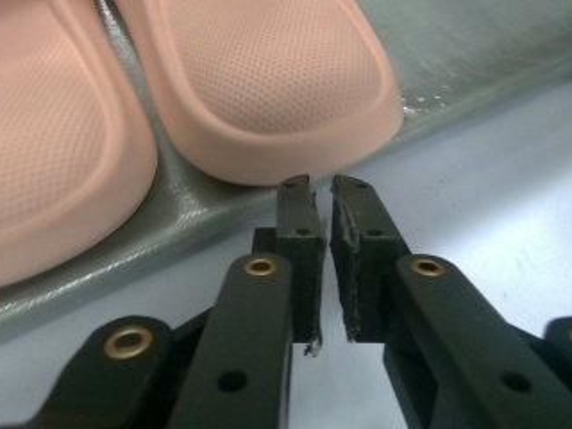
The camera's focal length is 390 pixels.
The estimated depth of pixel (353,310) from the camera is 3.3 inches.
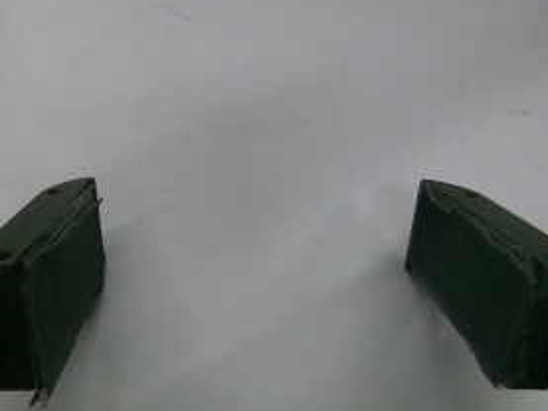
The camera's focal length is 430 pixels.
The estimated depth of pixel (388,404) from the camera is 3.6 inches.
